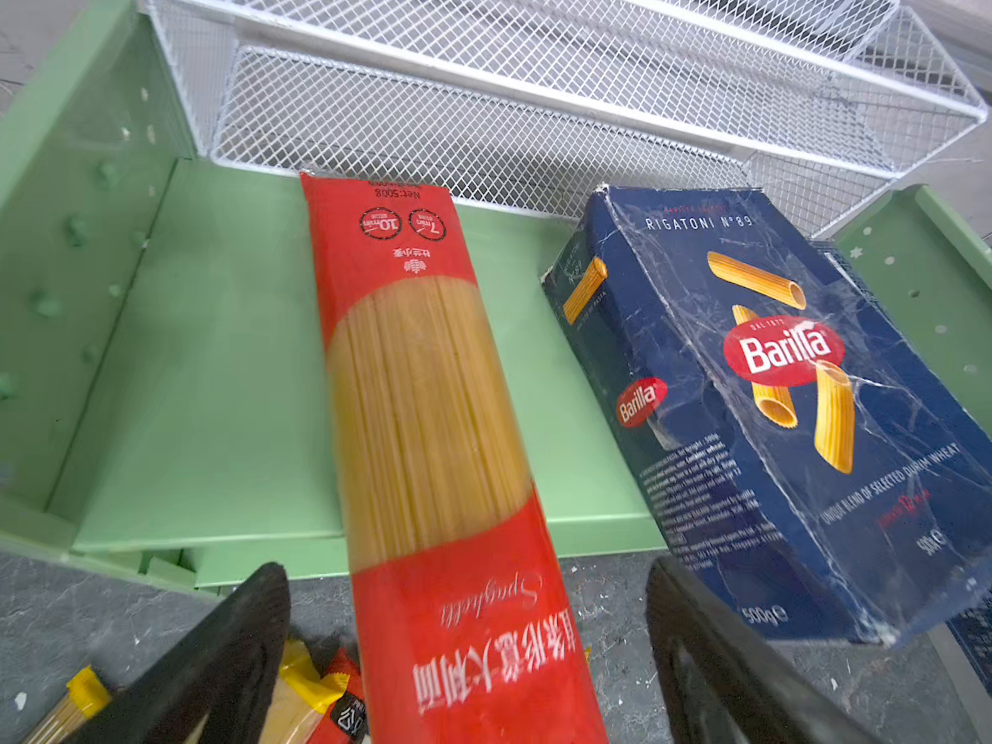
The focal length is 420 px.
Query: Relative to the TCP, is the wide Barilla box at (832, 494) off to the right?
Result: Yes
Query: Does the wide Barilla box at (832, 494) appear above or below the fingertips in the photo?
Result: Above
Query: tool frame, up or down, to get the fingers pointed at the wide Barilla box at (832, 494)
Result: down
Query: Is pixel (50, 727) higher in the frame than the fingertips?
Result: No
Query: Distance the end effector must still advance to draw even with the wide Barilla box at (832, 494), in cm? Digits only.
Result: 6.0
